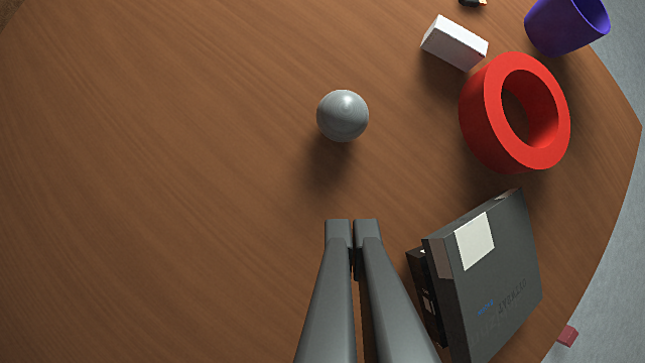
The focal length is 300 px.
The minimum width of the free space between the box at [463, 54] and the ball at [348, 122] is 0.10 m.
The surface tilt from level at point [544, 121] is 90°.
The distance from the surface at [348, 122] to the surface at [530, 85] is 0.20 m.
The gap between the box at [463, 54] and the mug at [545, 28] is 0.11 m.
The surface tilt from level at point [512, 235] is 21°.
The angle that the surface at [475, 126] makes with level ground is 90°.
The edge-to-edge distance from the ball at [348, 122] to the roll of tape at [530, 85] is 0.10 m.
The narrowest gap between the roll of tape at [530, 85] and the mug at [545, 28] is 0.06 m.
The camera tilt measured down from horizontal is 84°.
